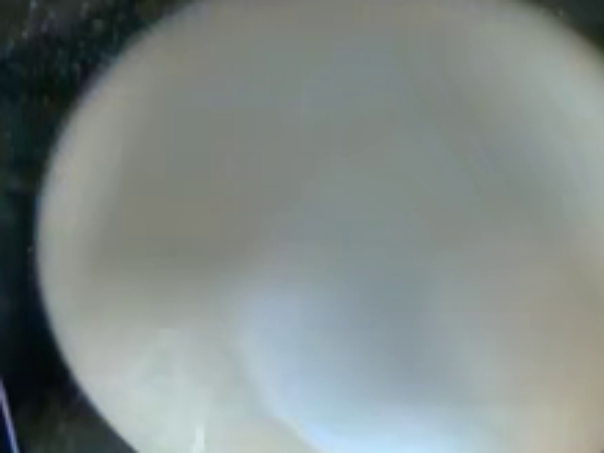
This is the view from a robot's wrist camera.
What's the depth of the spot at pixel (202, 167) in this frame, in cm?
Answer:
7.6 centimetres.
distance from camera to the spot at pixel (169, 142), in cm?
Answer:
7.5 centimetres.
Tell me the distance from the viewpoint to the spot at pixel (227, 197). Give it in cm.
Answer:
7.8 centimetres.
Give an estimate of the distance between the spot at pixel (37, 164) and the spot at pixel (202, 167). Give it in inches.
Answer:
0.5 inches.
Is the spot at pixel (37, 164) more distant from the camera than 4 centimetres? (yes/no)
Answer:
Yes.
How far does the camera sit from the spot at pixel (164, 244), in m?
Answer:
0.080 metres.
